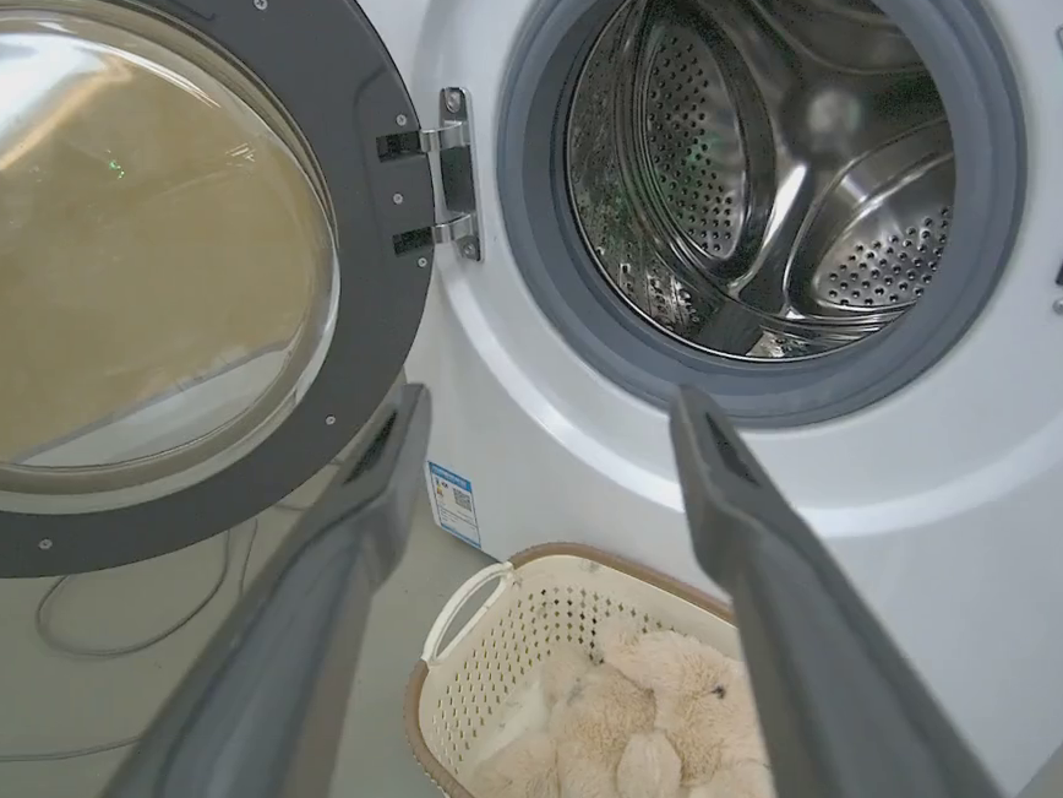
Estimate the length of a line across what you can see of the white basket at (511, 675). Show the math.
Actual span ~ 25.5 cm
Edges: (409, 741), (668, 577)
Span in pixels = sqrt((668 - 409)**2 + (741 - 577)**2) = 307 px
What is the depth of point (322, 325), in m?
0.420
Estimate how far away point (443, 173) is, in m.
0.495
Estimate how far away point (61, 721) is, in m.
0.611
